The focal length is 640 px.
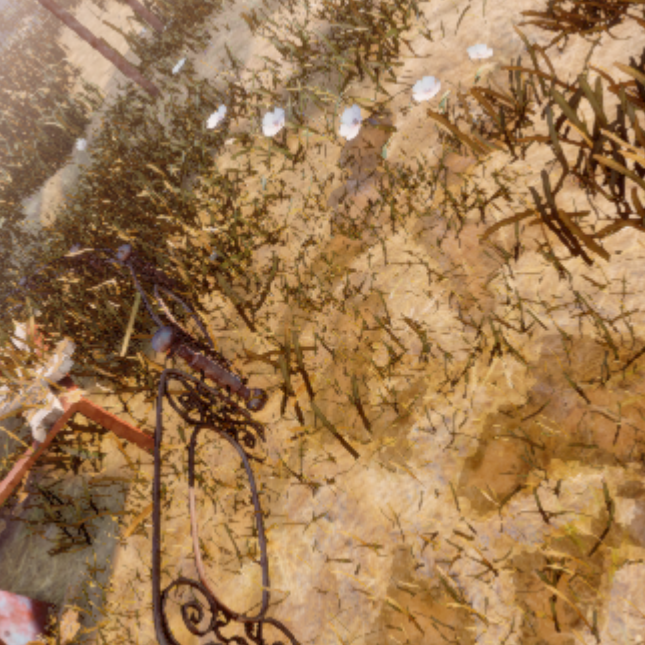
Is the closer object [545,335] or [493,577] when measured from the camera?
[493,577]

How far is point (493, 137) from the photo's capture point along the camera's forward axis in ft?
12.2

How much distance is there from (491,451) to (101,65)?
2089 cm

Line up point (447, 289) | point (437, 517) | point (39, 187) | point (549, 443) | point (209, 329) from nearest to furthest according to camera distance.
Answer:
point (549, 443)
point (437, 517)
point (447, 289)
point (209, 329)
point (39, 187)

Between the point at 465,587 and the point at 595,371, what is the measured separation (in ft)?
2.93

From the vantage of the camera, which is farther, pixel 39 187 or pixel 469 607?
pixel 39 187

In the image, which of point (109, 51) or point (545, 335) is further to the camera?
point (109, 51)

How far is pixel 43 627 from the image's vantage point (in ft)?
13.8

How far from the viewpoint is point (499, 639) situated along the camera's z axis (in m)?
2.23

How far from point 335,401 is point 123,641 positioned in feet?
5.75

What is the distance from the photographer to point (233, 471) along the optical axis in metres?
3.56

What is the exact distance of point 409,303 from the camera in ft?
11.2

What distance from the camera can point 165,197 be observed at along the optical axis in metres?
6.74

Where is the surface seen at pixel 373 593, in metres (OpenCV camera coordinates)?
(0.18, 1.03, 2.64)

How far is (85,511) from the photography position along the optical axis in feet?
14.7

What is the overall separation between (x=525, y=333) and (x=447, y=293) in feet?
1.83

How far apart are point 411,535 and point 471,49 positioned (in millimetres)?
2989

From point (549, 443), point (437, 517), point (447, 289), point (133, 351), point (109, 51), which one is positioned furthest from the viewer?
point (109, 51)

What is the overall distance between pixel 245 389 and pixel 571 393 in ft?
6.38

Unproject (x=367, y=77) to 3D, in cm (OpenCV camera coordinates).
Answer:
(35, -201, 511)

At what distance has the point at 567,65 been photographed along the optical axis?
3.89 metres

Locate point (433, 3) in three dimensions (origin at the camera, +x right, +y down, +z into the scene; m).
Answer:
(0.85, -2.50, 4.90)

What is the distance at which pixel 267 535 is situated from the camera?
327 centimetres
